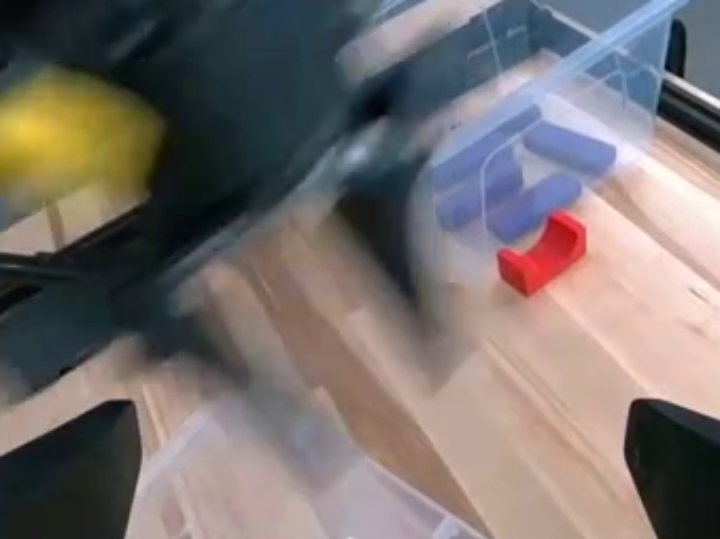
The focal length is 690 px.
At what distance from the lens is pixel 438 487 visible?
44.1cm

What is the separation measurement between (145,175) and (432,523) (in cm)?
17.9

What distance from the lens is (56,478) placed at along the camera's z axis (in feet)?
0.253

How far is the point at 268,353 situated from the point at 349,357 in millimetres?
69

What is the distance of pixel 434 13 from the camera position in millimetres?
590

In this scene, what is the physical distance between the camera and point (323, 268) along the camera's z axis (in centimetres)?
59.5

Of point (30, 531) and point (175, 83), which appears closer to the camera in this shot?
point (30, 531)

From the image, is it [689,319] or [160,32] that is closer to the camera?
[160,32]

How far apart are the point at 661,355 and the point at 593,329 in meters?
0.047

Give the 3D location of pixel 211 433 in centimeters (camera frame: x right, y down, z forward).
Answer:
(-11.3, 12.5, 51.2)

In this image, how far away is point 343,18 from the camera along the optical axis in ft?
0.558

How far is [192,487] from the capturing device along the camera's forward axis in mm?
487

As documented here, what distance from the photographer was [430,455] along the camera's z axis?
457 millimetres

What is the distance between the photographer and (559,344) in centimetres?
48.8

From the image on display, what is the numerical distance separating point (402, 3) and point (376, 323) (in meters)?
0.255

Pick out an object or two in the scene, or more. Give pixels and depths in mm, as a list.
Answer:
- lone red block [540,255]: 529 mm

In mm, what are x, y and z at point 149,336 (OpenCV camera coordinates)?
(-58, 18, 186)

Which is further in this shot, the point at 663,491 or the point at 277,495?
the point at 277,495
